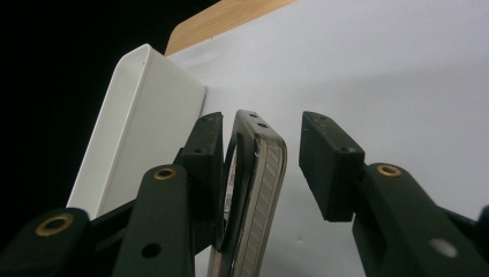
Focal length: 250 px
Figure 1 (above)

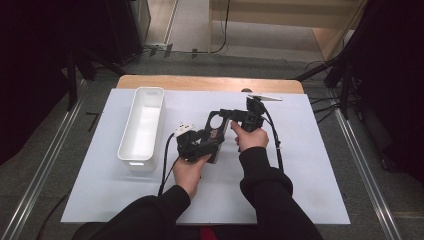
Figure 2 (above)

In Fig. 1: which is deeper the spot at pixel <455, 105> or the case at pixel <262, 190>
the spot at pixel <455, 105>

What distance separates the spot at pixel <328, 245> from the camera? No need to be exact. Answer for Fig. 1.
7 in

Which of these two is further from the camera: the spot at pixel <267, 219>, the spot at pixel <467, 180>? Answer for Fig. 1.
the spot at pixel <467, 180>

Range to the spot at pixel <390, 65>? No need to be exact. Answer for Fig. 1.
8 in

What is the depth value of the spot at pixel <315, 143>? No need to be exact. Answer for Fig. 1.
4 in

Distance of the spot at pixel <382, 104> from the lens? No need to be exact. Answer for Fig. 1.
7 in

